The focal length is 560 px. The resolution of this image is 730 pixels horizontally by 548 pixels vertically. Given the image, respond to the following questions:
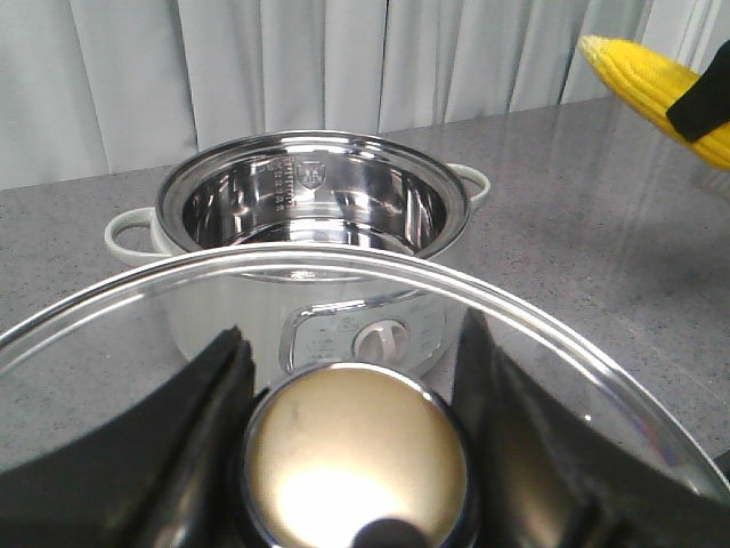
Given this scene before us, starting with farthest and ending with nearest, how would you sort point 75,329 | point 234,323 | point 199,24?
point 199,24, point 234,323, point 75,329

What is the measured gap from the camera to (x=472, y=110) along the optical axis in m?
0.964

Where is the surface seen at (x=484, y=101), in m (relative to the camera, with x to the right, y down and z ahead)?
(0.203, -0.254, 0.966)

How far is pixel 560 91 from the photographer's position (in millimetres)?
1039

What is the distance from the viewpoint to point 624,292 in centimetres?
56.0

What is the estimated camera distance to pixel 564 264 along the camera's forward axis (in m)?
0.599

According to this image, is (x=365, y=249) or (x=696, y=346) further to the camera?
(x=696, y=346)

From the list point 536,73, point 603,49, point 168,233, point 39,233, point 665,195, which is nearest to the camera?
point 168,233

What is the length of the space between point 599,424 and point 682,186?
0.732 m

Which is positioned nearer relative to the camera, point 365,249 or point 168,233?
point 365,249

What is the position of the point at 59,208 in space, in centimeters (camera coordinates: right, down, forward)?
(-35.4, -4.7, 65.2)

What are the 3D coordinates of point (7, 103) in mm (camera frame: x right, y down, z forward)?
(-406, -164, 638)

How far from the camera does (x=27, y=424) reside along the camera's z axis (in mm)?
398

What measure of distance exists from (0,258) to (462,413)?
601mm

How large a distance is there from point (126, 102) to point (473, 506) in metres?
0.711

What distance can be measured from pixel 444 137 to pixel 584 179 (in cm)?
22.5

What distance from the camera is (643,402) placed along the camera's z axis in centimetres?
15.3

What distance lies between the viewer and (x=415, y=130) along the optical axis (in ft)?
2.999

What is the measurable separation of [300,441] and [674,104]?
452 mm

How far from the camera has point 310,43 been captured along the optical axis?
0.775 metres

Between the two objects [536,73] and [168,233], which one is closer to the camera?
[168,233]

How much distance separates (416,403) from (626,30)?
1122mm

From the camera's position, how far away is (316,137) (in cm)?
52.4
